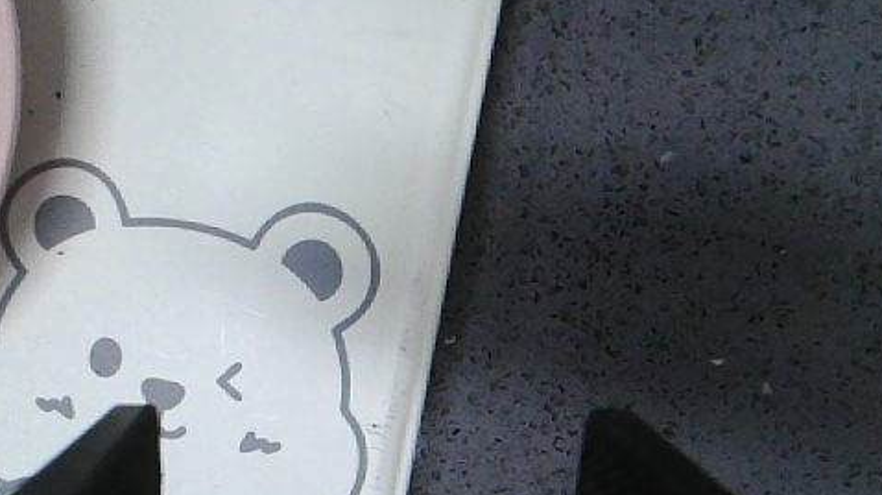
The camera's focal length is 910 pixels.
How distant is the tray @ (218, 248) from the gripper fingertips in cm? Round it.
13 centimetres

